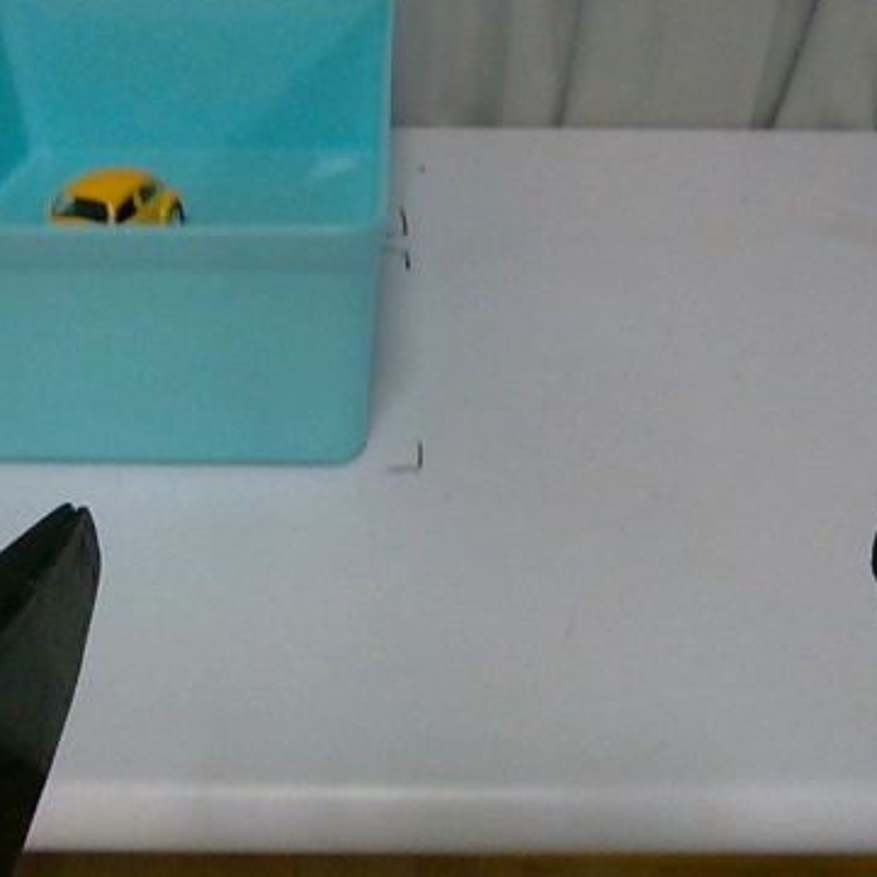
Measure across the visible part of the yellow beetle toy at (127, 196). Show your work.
True size ≈ 6.2 cm
Edges: (57, 196), (178, 196)
Size in the image = 178 − 57 = 121 px
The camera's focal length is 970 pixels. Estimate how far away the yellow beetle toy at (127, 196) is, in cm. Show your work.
Distance from the camera = focal length × true size ÷ size in the image = 970 × 6.2 ÷ 121 = 49.7 cm
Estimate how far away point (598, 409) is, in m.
0.41
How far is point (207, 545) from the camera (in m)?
0.34
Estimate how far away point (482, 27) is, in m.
0.59
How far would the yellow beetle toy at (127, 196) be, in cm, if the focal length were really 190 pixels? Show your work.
Distance from the camera = focal length × true size ÷ size in the image = 190 × 6.2 ÷ 121 = 9.7 cm
